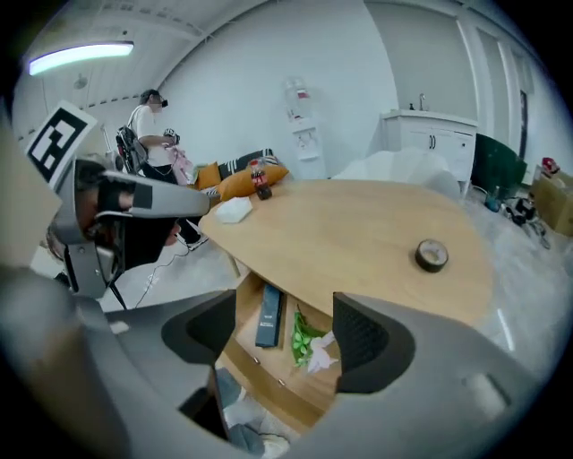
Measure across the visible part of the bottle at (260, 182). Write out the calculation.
True size ≈ 15.3 cm
Edge pixels: (253, 161), (266, 198)
Size in pixels = sqrt((266 - 253)^2 + (198 - 161)^2) = 39 px
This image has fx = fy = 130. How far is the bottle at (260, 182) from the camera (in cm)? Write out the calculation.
Distance = focal length * true size / size in pixels = 130 * 15.3 / 39 = 51.0 cm
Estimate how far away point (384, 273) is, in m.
0.173
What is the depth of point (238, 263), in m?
0.873
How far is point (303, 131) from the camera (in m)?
1.190
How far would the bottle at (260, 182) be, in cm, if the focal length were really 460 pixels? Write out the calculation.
Distance = focal length * true size / size in pixels = 460 * 15.3 / 39 = 180.5 cm
